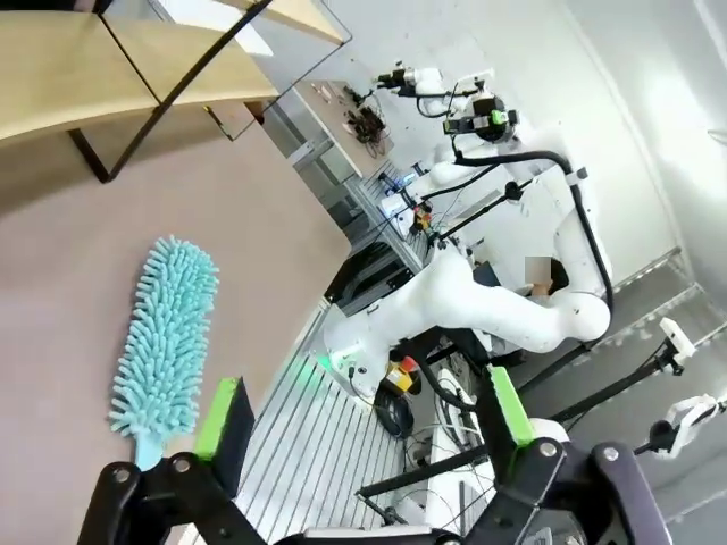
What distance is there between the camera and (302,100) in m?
1.757

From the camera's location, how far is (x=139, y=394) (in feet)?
1.301

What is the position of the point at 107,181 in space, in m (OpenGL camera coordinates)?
(-0.383, 0.145, -0.515)

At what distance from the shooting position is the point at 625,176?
3.169 m

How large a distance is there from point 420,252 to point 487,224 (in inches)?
51.92

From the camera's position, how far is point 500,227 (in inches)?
129.95

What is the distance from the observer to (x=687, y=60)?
1.544 metres

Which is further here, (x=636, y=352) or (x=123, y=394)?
(x=636, y=352)

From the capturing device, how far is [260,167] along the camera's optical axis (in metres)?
0.927

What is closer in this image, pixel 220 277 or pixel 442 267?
pixel 220 277

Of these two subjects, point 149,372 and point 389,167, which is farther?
point 389,167

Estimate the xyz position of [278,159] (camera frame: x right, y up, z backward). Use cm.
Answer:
(-22.7, 30.9, -102.2)

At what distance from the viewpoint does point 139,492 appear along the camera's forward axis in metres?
0.083

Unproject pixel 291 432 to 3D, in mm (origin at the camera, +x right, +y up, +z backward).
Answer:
(-152, -310, -789)

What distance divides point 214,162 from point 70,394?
22.22 inches

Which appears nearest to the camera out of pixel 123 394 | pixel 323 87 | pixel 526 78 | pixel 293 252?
pixel 123 394

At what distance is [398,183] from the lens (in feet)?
7.863

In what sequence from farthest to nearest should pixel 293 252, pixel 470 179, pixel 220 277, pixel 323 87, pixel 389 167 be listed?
1. pixel 389 167
2. pixel 323 87
3. pixel 470 179
4. pixel 293 252
5. pixel 220 277

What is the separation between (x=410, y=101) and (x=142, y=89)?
3117 millimetres

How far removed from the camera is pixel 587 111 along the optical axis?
2983 mm

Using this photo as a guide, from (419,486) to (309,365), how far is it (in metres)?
0.397

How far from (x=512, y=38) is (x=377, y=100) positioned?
126.2 cm

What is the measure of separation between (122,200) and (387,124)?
3.096 metres
